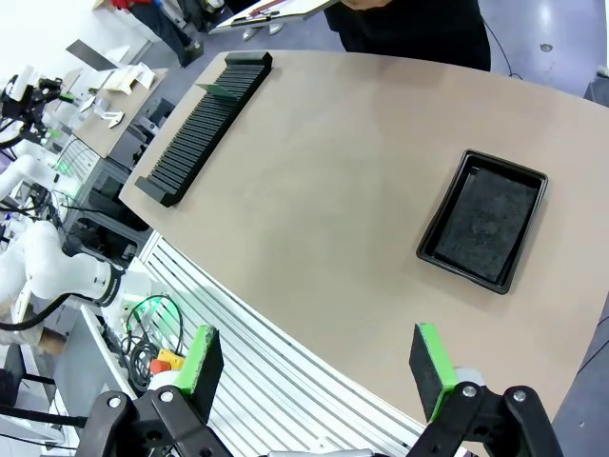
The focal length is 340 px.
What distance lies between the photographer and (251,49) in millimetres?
2709

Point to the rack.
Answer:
(206, 125)

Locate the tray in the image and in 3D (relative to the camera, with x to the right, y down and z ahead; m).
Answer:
(483, 219), at (0.254, -0.021, 0.445)

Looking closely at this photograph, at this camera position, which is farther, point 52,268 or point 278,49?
point 278,49

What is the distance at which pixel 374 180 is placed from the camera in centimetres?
56.8

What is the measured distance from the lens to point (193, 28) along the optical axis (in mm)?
3372

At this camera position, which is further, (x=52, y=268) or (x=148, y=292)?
(x=148, y=292)

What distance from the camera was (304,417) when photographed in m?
0.61

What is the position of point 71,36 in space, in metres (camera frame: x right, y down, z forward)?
(-2.901, -2.451, 3.022)

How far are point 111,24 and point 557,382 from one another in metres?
5.04

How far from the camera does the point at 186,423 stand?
80 mm

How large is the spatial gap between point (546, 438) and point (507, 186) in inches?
18.22

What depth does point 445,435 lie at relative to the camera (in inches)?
2.91

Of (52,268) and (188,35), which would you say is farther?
(188,35)

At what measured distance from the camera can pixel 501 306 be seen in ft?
1.31

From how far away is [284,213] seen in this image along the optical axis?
0.63 m

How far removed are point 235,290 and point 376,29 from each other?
2.067 ft

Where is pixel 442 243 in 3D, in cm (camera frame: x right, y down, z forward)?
(19.4, 1.3, 46.2)

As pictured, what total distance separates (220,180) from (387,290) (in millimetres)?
466

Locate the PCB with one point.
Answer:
(215,91)
